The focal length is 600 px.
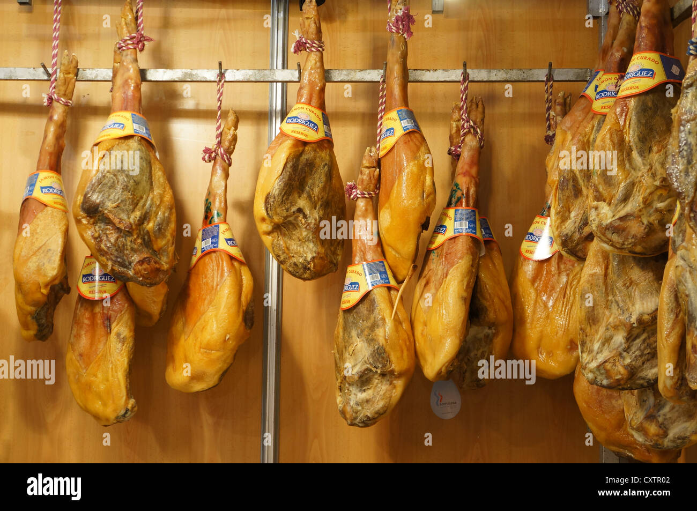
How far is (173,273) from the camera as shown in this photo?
2822mm

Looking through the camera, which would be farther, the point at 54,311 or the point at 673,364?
the point at 54,311

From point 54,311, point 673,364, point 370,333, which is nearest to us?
point 673,364

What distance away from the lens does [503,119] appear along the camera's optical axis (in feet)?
9.32

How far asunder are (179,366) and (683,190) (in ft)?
6.27

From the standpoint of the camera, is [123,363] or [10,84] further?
[10,84]

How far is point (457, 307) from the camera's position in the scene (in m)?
2.23

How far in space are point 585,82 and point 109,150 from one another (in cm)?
213

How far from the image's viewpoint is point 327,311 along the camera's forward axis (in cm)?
281

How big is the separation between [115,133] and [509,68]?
182 centimetres

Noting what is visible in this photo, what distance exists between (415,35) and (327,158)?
34.6 inches

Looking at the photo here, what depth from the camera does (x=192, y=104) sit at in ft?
9.50

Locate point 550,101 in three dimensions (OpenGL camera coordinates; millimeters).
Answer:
(881, 670, -2613)

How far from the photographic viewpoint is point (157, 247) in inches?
93.4

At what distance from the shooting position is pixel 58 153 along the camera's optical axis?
104 inches

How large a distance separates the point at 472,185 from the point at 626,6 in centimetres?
88

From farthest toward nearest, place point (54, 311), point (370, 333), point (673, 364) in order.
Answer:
point (54, 311), point (370, 333), point (673, 364)

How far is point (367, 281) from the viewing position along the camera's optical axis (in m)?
2.34

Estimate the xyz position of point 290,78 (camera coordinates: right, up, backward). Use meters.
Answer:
(-0.26, 0.78, -2.65)

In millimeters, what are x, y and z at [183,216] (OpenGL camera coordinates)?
(-782, 186, -2848)

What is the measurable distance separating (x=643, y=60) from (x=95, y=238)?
1998mm

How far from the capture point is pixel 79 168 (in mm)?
2883
